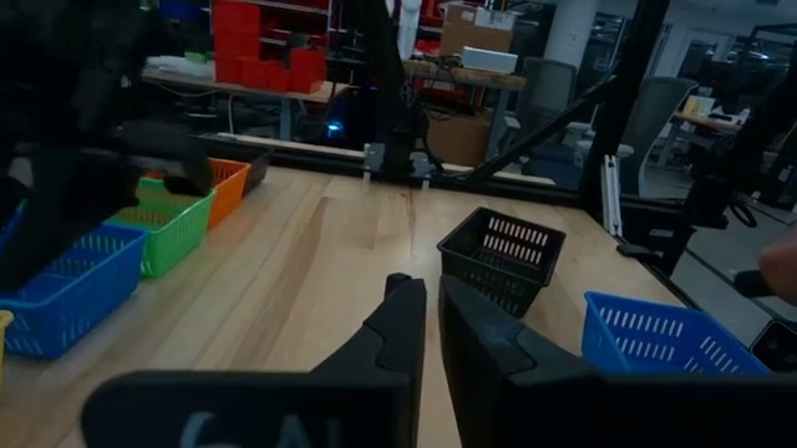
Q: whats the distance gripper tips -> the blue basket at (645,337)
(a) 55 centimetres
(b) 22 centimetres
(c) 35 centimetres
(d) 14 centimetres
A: c
